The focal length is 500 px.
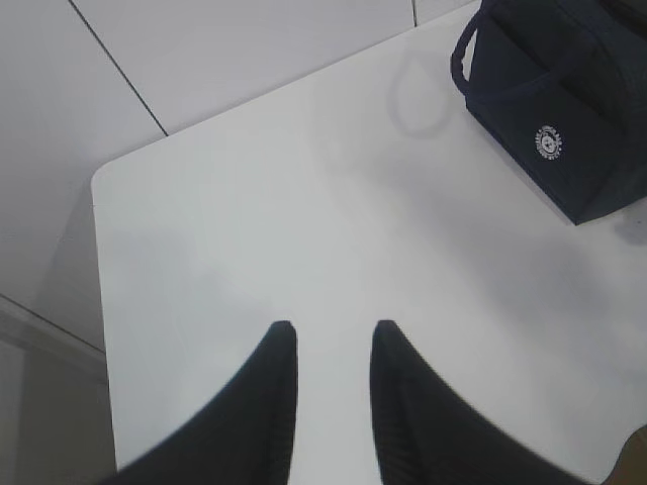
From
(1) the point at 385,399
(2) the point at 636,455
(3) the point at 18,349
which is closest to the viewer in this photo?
(1) the point at 385,399

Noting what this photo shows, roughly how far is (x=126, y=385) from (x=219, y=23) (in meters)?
0.46

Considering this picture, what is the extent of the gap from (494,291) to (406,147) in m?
0.22

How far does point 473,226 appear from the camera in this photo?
1.804 feet

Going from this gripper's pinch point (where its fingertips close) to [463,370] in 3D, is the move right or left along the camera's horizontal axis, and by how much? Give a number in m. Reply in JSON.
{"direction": "right", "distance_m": 0.129}

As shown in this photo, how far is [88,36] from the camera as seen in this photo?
1.981ft

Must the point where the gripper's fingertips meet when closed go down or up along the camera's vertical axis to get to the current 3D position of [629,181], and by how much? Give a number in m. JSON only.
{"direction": "up", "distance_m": 0.077}

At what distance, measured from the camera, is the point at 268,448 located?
75mm

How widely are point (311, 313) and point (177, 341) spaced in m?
0.16

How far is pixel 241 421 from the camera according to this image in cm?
7.6

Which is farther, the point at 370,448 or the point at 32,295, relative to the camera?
the point at 32,295

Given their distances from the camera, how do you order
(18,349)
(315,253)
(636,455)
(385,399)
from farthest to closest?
(18,349), (315,253), (636,455), (385,399)

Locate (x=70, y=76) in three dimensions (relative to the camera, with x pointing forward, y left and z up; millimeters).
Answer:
(628, 317, 188)

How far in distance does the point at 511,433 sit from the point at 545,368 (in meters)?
0.07

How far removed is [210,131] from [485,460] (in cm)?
73.2

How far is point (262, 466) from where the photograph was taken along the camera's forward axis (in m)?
0.07

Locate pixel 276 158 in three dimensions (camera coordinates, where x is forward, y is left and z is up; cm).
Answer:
(68.6, 6.6, 9.5)

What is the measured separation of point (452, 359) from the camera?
1.578 feet

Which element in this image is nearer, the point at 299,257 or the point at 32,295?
the point at 299,257

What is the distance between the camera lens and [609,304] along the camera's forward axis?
0.47 m

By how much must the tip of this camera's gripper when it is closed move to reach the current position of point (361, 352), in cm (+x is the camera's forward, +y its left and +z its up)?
(38.8, -3.5, -9.3)

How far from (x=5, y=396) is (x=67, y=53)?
48.6 cm

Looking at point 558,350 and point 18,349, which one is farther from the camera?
point 18,349

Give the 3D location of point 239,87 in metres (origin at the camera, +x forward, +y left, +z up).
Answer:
(0.742, 0.126, 0.207)

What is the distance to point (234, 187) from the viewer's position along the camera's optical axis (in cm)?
67.7

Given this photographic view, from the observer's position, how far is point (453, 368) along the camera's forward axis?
47.6cm

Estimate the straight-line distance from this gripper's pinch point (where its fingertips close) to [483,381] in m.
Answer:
0.39
